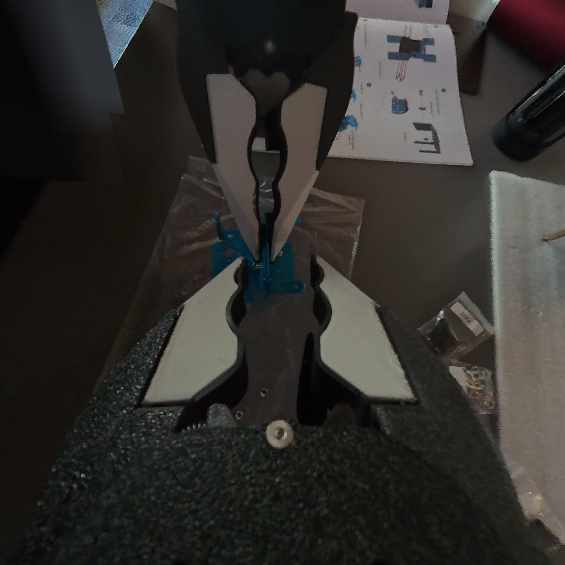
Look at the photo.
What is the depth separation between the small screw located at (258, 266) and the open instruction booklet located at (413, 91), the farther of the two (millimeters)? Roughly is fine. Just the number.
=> 113
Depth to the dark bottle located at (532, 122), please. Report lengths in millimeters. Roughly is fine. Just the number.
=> 234
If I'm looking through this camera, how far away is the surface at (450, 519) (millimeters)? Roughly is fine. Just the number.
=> 40
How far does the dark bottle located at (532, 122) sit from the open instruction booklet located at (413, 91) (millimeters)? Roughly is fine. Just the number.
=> 121
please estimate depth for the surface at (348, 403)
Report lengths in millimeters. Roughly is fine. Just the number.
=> 66
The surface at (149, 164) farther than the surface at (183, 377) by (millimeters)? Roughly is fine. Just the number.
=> 164
